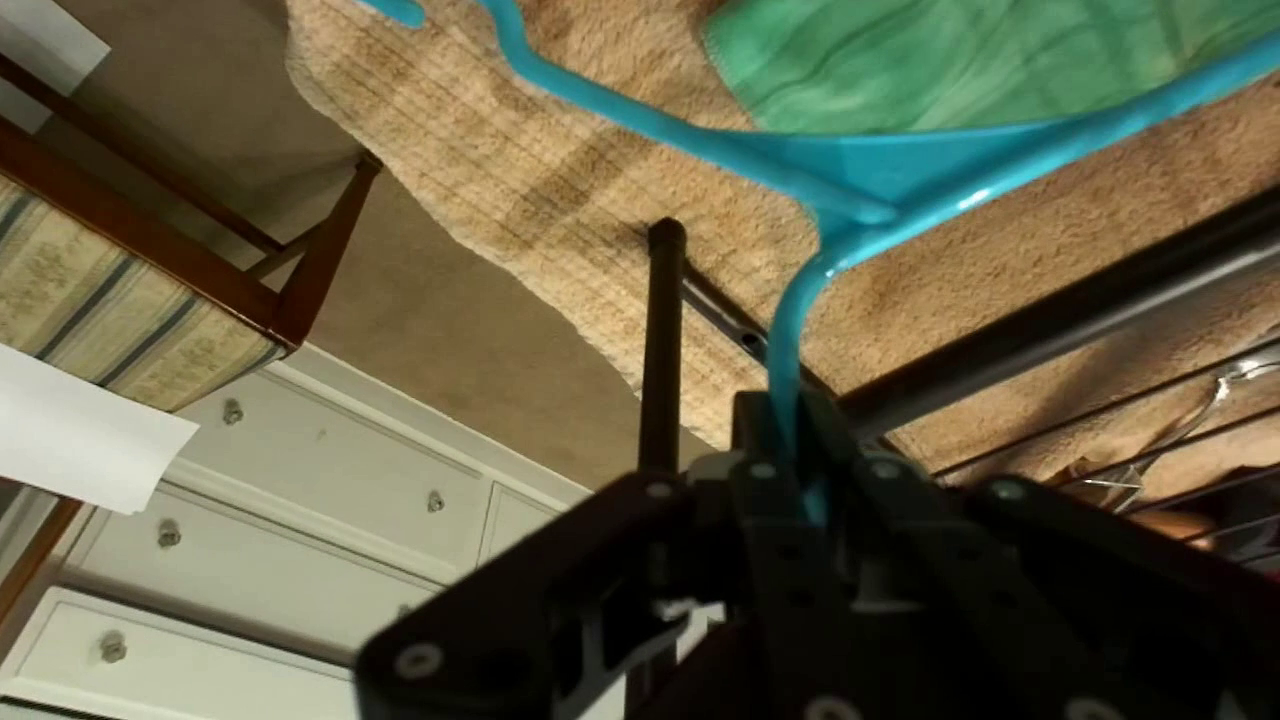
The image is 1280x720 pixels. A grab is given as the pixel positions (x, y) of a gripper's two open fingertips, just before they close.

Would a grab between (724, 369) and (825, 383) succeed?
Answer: No

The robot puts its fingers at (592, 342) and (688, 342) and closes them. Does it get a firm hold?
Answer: No

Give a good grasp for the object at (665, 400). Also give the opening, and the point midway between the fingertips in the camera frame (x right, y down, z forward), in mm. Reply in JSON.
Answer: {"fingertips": [[616, 389], [705, 390]], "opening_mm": 32, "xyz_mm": [5, 10, 266]}

